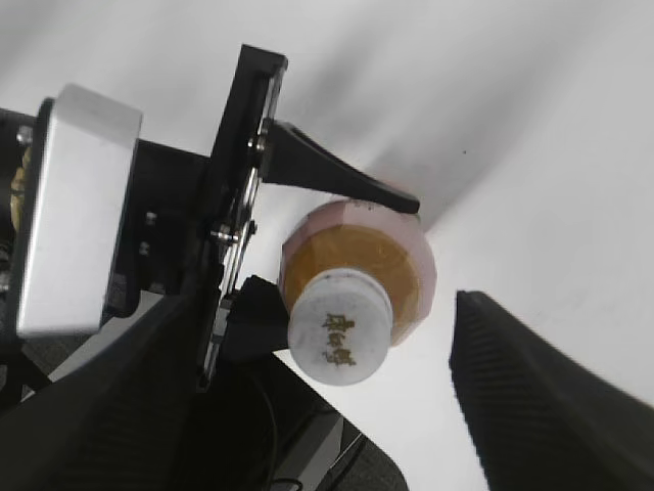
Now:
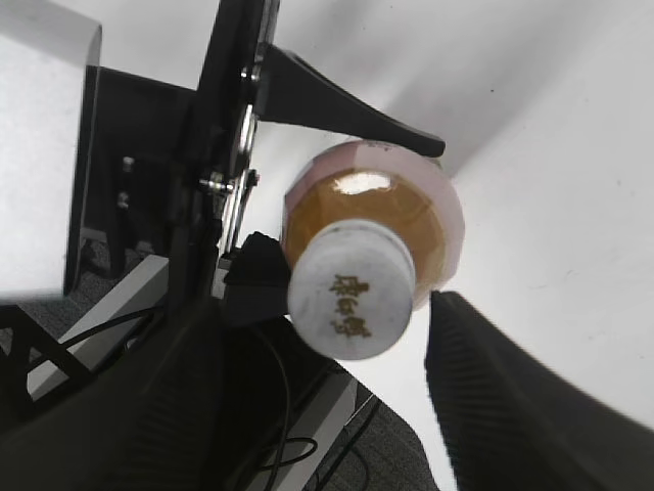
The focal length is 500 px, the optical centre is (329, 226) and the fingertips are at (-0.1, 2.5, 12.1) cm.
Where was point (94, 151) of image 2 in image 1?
[127, 210]
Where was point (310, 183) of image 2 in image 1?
[305, 236]
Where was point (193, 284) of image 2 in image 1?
[197, 322]
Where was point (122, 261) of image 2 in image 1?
[136, 300]
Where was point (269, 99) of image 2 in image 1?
[271, 166]
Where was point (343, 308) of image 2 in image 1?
[333, 341]
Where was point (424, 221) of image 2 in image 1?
[401, 270]
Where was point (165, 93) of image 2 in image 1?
[183, 159]
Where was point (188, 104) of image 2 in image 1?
[203, 169]
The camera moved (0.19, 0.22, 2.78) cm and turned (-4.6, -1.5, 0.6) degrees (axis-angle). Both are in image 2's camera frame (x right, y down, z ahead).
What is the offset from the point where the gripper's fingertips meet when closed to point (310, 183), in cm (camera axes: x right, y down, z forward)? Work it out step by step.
In image 1: (305, 236)
Lens distortion: small
With the camera's turn undone = (305, 236) rotated by (4.6, 1.5, -0.6) degrees = (318, 196)
Shift in y = 196 − 183 = 13 px
Pixels from centre = 196 − 226 = -30 px
Depth = (focal length × move down − pixels from centre × move ahead) / shift = (500 × 0.22 − (-30) × 2.78) / 13 = (110 − (-83.4)) / 13 = 193.4 / 13 = 14.9 cm
Right of the camera = (x − centre x) × depth / focal length = (310 − 329) × 14.9 / 500 = -0.6 cm
Down from the camera = (y − centre y) × depth / focal length = (183 − 226) × 14.9 / 500 = -1.3 cm
Offset = (right, down, depth) − fingertips = (-0.6, -1.3, 14.9) − (-0.1, 2.5, 12.1) = (-0.5, -3.8, 2.8) cm
Would the fingertips close on that exact spot? no
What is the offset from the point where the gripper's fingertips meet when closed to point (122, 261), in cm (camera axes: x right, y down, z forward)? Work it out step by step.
In image 1: (136, 300)
Lens distortion: small
With the camera's turn undone = (136, 300) rotated by (4.6, 1.5, -0.6) degrees = (153, 261)
Shift in x = 153 − 122 = 31 px
Pixels from centre = 153 − 329 = -176 px
Depth = (focal length × move right − pixels from centre × move ahead) / shift = (500 × 0.19 − (-176) × 2.78) / 31 = (95 − (-489.28)) / 31 = 584.28 / 31 = 18.8 cm
Right of the camera = (x − centre x) × depth / focal length = (122 − 329) × 18.8 / 500 = -7.8 cm
Down from the camera = (y − centre y) × depth / focal length = (261 − 226) × 18.8 / 500 = 1.3 cm
Offset = (right, down, depth) − fingertips = (-7.8, 1.3, 18.8) − (-0.1, 2.5, 12.1) = (-7.7, -1.2, 6.7) cm
Would the fingertips close on that exact spot? no
